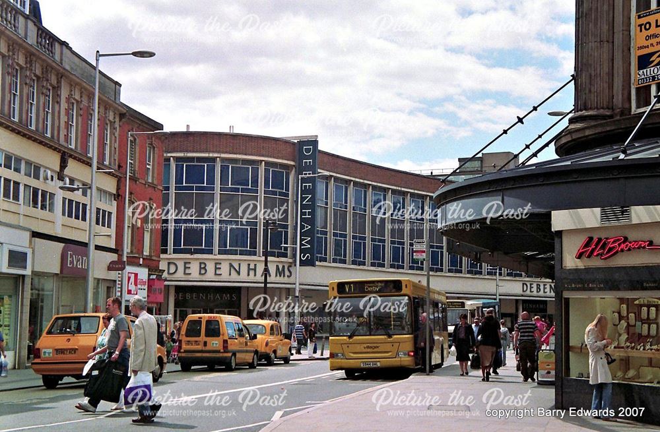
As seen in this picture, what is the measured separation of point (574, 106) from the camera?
18.7 m

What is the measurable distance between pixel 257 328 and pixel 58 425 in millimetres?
21058

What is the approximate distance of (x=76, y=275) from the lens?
33.5 meters

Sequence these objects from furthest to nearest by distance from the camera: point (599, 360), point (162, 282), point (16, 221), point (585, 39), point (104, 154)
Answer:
point (162, 282)
point (104, 154)
point (16, 221)
point (585, 39)
point (599, 360)

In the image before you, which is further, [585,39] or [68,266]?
[68,266]

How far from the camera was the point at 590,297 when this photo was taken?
14273mm

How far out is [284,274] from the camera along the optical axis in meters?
60.1

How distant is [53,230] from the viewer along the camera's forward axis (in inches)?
1277

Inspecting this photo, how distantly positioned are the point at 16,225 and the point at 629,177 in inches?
829

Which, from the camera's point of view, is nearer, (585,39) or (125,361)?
(125,361)

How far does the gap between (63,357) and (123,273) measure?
14.8 m

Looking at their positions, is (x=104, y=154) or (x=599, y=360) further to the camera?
(x=104, y=154)

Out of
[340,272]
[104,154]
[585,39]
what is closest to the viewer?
[585,39]

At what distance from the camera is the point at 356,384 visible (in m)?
23.2

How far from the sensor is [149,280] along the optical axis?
44.1 metres

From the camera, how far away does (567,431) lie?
12250 mm

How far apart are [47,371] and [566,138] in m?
13.2

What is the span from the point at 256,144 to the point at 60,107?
27571 mm

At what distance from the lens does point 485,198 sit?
51.9 ft

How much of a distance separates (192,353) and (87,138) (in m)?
11.9

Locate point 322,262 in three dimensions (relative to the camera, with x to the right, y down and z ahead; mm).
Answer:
(-552, 3408, 63062)

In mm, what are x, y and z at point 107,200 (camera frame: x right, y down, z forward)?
(-10012, -682, 38969)

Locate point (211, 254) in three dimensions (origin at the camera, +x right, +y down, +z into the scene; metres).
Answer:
(-7.95, 2.61, 58.19)
